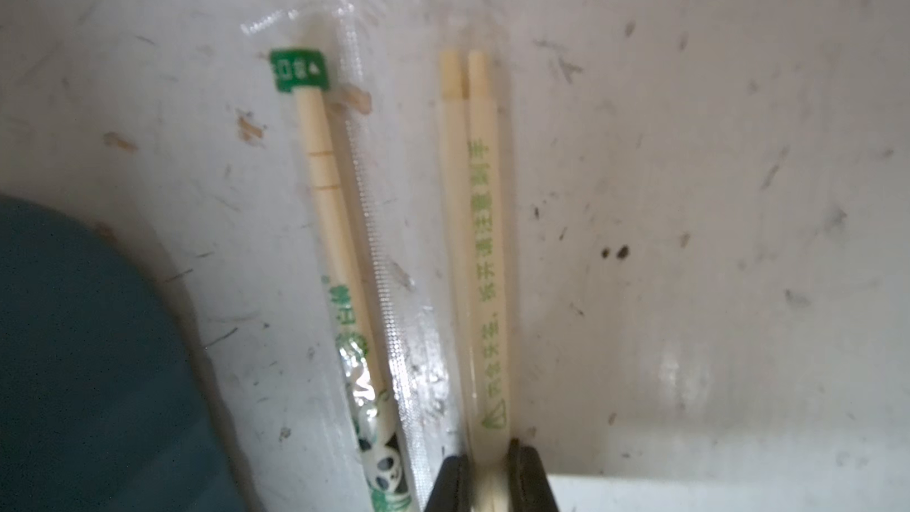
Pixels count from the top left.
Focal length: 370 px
lateral and vertical fingertip move to the box at x=56, y=399: left 8 centimetres; up 4 centimetres
distance from camera to the box at x=56, y=399: 7 centimetres
